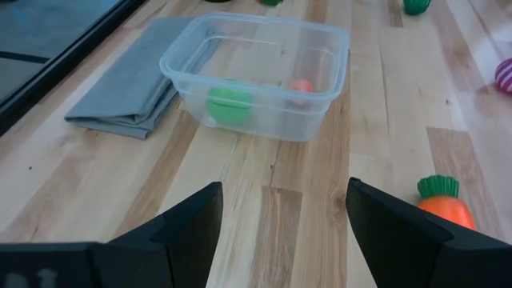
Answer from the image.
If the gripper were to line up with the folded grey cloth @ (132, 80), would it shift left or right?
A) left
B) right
A
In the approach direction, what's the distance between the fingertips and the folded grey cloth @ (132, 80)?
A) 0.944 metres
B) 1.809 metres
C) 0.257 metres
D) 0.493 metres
C
